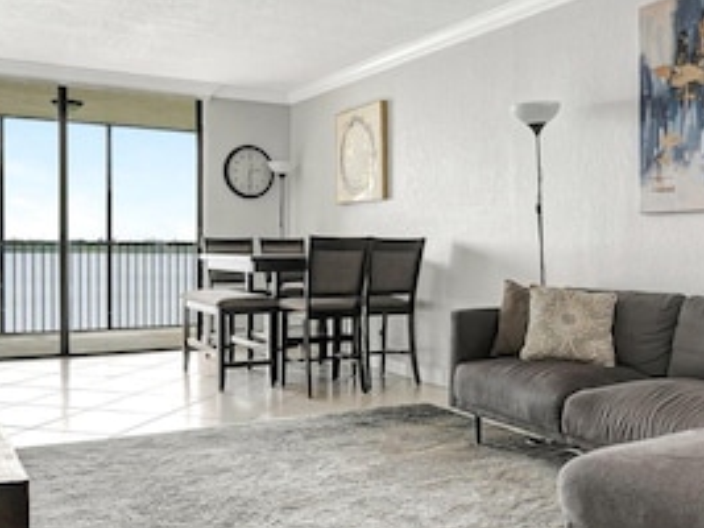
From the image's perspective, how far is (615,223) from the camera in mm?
4308

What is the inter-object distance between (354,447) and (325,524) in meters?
1.02

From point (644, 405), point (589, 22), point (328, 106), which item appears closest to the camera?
point (644, 405)

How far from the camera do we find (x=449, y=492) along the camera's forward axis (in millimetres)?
3188

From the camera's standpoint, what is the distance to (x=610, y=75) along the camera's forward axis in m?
4.31

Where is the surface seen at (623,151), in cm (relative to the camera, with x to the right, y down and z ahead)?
(141, -59, 425)

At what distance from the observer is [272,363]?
553 cm

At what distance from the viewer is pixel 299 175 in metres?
7.84

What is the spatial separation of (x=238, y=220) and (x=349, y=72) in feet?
6.30

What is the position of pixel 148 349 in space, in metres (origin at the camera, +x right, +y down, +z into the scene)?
(-1.82, 0.76, 7.43)

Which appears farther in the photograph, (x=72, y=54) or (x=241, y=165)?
(x=241, y=165)

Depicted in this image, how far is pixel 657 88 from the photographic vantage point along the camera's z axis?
3988 millimetres

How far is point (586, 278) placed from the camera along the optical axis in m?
4.50

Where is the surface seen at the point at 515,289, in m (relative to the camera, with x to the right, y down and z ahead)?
(0.84, 0.12, 4.20)

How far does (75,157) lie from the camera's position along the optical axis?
293 inches

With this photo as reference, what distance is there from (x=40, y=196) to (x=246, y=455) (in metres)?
4.64

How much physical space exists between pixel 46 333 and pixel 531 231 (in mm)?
4995

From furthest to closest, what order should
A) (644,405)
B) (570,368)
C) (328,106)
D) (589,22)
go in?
(328,106)
(589,22)
(570,368)
(644,405)

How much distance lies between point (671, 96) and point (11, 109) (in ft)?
17.9

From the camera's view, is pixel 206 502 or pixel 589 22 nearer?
pixel 206 502

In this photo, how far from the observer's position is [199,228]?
309 inches

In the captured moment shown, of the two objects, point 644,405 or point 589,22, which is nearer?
point 644,405

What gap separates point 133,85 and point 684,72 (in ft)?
16.1
